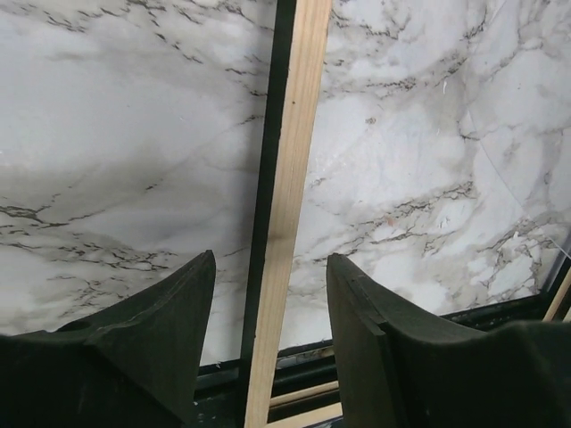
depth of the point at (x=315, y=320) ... 23.0 cm
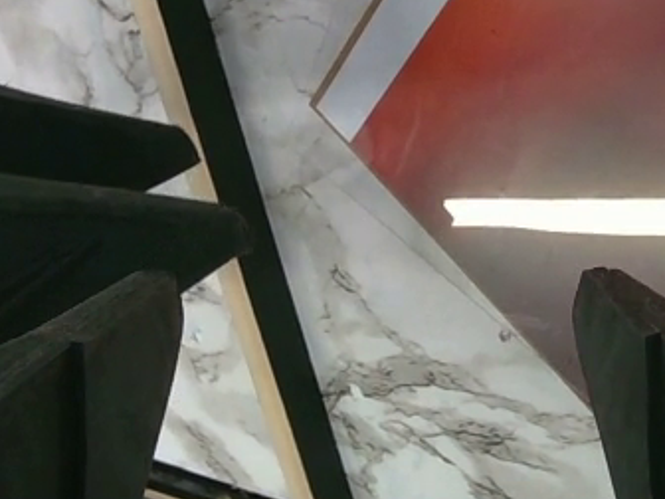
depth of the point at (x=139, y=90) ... 33.3 cm
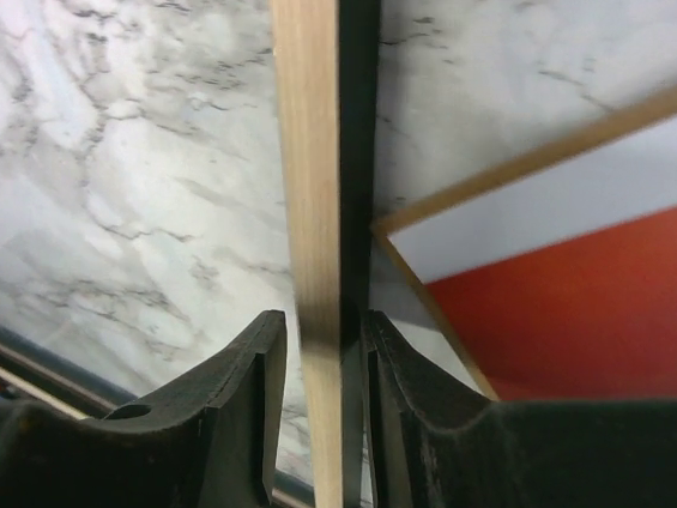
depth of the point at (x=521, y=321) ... 12.2 cm
